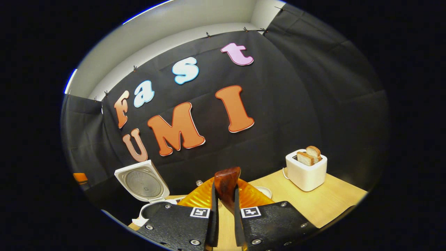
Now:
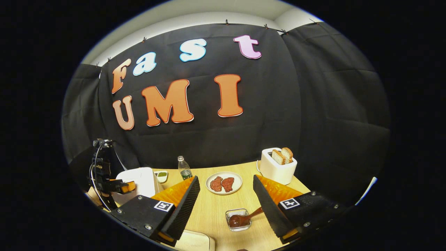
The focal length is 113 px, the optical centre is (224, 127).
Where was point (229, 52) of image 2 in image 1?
[222, 64]
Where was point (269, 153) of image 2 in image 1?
[294, 157]
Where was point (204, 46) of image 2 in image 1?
[195, 64]
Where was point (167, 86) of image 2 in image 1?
[170, 113]
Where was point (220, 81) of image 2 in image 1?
[221, 95]
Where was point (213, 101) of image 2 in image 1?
[221, 118]
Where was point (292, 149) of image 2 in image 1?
[317, 146]
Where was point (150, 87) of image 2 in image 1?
[154, 117]
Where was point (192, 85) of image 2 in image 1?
[195, 106]
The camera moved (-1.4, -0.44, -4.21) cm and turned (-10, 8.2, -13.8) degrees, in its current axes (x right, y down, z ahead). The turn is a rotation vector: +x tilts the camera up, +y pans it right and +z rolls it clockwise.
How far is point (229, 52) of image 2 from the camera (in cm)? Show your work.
Same point in image 1: (222, 64)
Lens distortion: too large to triangulate
Depth ≈ 57.8 cm
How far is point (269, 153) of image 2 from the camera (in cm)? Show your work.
Same point in image 1: (294, 157)
Lens distortion: too large to triangulate
Depth ≈ 52.4 cm
